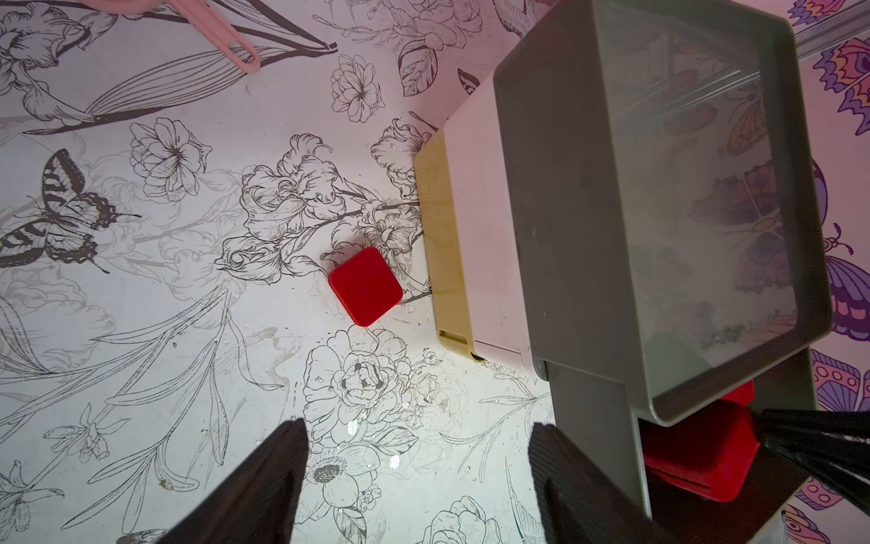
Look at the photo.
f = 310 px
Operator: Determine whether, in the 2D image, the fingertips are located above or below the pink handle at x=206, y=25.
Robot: Below.
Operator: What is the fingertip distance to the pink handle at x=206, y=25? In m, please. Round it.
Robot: Roughly 0.35 m.
